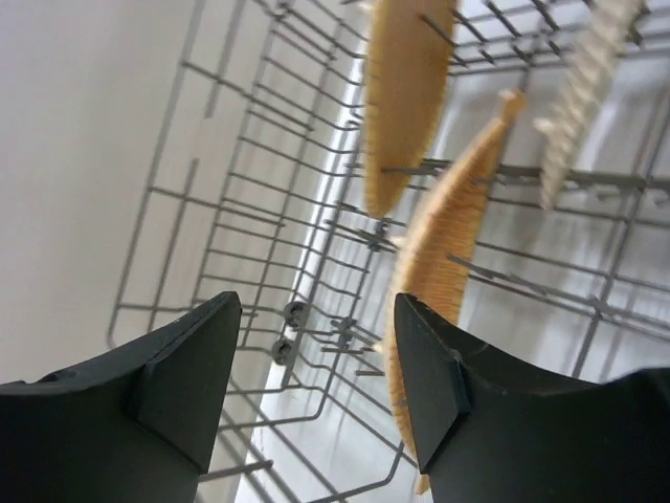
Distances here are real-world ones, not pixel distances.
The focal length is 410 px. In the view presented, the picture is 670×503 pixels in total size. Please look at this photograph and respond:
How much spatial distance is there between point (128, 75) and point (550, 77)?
0.419m

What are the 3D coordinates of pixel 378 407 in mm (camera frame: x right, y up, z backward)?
(44, -159, -435)

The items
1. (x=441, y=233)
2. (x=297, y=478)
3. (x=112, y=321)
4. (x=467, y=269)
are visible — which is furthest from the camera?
(x=297, y=478)

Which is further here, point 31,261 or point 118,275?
point 118,275

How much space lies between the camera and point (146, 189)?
38.2 cm

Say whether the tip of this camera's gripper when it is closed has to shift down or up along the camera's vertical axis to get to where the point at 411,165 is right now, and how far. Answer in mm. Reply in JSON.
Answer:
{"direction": "up", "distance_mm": 99}

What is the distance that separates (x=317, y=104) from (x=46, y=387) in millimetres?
482

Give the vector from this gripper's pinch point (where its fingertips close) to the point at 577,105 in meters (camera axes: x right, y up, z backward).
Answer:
(0.109, 0.082, -0.025)

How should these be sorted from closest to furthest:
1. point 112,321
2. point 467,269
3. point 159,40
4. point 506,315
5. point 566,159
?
point 566,159 < point 467,269 < point 506,315 < point 112,321 < point 159,40

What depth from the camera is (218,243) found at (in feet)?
1.471

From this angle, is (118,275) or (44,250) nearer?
(44,250)

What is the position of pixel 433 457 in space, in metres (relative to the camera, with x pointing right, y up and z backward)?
(0.023, -0.047, -0.096)

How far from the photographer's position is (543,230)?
34.1 cm

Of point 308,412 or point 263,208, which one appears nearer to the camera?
point 263,208

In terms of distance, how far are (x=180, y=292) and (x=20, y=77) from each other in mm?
248

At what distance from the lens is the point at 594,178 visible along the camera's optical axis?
0.285 meters

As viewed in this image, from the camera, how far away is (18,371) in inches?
16.53

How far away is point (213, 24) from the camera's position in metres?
0.402

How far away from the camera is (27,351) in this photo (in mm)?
422

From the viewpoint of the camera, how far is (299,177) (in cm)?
50.0

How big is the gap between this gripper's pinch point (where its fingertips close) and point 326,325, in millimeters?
361

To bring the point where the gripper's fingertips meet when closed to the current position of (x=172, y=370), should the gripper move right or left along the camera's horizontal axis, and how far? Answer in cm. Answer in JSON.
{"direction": "left", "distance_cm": 2.9}

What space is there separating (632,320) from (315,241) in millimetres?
338

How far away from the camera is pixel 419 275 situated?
0.872 feet

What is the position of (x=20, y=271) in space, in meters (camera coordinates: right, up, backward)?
(-0.316, -0.015, -0.404)

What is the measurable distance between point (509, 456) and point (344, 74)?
536 millimetres

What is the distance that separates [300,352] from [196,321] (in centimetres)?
44.5
